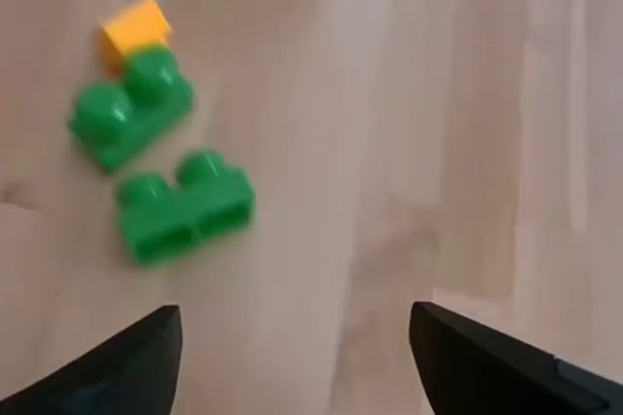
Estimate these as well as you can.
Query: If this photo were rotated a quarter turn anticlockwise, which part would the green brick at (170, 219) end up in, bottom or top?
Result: Bottom
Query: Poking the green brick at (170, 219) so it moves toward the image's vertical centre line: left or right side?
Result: Left
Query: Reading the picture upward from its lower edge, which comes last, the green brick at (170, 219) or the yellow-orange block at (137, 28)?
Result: The yellow-orange block
